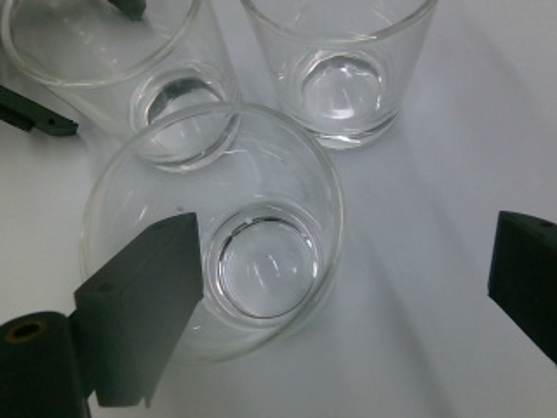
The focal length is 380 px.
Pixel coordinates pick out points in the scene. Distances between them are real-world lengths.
Tell me how far it is between the spot at (214,272) and the spot at (317,117). A rough figure will do. Write numbers in words.
ten centimetres
Does the spot at (40,51) or the spot at (422,155) sit farther from the camera?
the spot at (422,155)
Depth of the spot at (462,161) from the viewer? A rough figure will do. Write numbers in words.
eighteen centimetres
i need the depth for the spot at (214,272)
A rough figure will do. Write numbers in words.
nineteen centimetres
